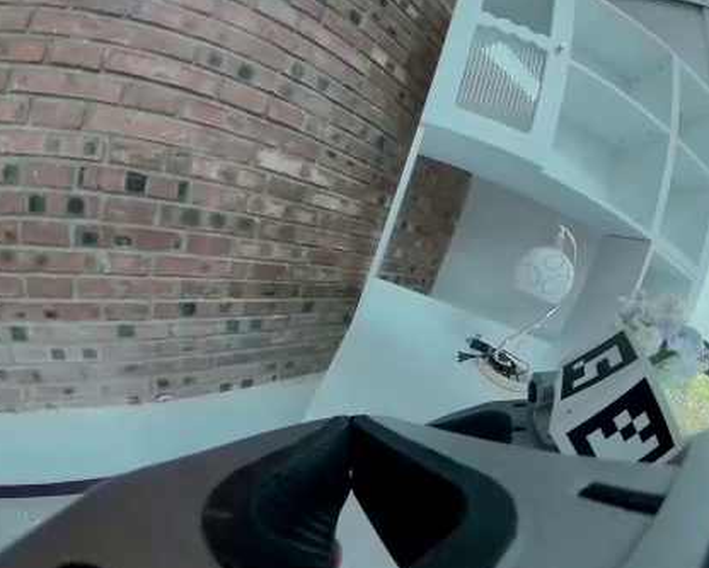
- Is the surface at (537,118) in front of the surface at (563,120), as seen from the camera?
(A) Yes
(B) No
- (A) Yes
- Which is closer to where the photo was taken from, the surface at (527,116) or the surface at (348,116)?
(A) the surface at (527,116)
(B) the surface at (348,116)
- (A) the surface at (527,116)
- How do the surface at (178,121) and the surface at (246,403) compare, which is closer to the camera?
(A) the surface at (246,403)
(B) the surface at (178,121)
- (B) the surface at (178,121)
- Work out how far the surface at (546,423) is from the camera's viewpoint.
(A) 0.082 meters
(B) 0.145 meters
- (B) 0.145 meters
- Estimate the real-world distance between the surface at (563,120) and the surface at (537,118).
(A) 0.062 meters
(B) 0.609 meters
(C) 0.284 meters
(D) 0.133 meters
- (C) 0.284 meters
